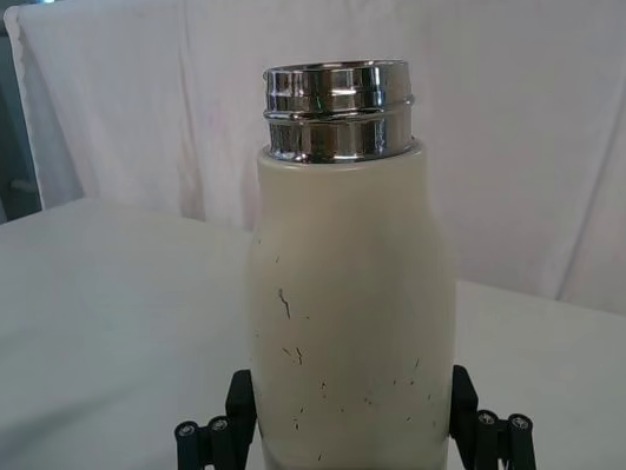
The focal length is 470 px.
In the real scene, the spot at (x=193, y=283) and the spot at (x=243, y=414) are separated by 348 millimeters, point to point.
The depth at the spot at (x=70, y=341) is 408 millimeters.
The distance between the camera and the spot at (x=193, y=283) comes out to 490 millimeters.
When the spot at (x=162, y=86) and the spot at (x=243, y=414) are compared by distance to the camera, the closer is the spot at (x=243, y=414).
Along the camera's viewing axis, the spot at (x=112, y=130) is 790 millimeters out.
